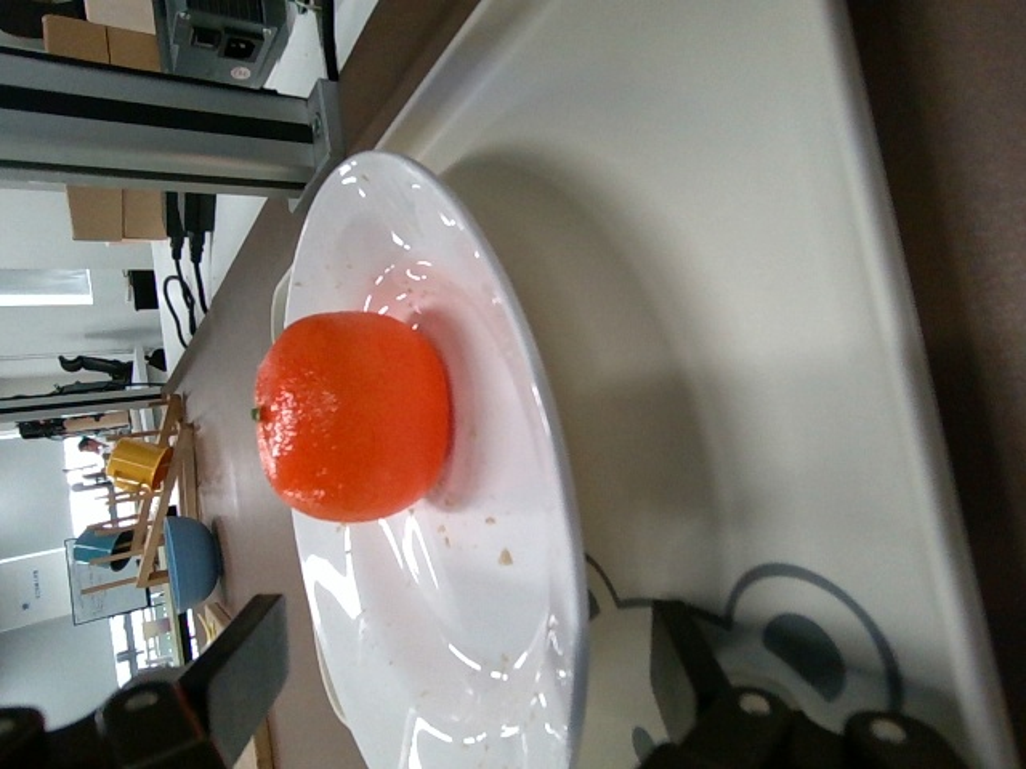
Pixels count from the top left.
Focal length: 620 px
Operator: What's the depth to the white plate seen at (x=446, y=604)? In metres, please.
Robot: 0.23 metres
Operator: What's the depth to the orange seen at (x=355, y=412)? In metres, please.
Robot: 0.19 metres
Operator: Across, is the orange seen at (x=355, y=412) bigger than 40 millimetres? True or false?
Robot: true
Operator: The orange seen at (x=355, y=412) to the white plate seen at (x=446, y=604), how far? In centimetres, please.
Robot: 9 centimetres
